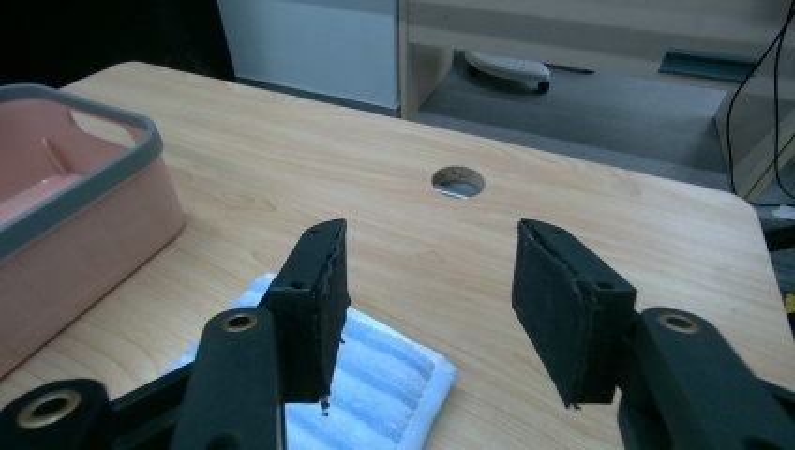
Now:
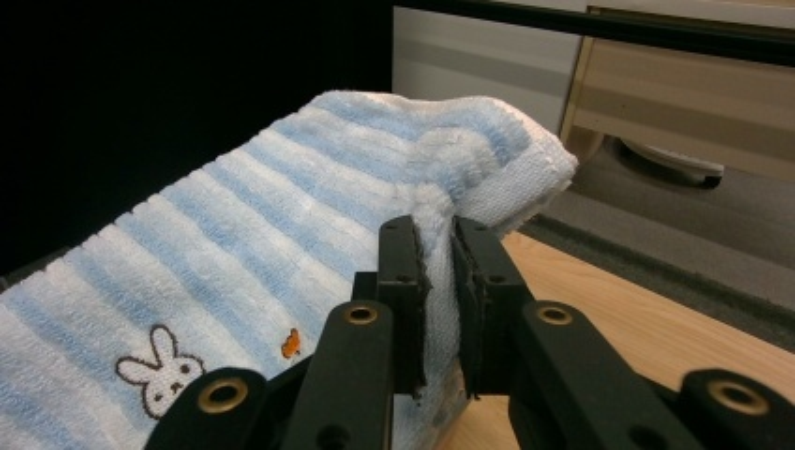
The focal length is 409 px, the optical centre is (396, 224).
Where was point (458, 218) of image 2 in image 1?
moved
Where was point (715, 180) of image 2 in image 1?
[545, 86]
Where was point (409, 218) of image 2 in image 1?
moved
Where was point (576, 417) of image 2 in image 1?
on the gripper
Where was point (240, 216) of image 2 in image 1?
out of view
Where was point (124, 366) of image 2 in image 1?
out of view
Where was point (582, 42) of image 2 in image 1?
out of view
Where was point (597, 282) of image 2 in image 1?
[346, 118]
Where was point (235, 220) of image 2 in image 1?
out of view
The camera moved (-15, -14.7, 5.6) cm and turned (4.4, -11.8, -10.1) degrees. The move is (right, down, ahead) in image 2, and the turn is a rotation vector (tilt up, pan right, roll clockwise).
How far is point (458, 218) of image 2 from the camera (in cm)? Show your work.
Same point in image 1: it moved, so can't triangulate
Estimated depth: about 11.2 cm
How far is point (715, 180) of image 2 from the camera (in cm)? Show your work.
Same point in image 1: (545, 86)
Lens distortion: small
Without the rotation = (545, 86) rotated by (-4.4, 11.8, 10.1) degrees = (667, 145)
Parallax in x = 667 - 715 = -48 px
Pixels from centre = 667 - 396 = 271 px
Depth = (focal length * move right - pixels from centre * move ahead) / parallax = (409 * (-15) - 271 * 5.6) / (-48) = (-6135 - 1517.6) / (-48) = -7652.6 / (-48) = 159.4 cm
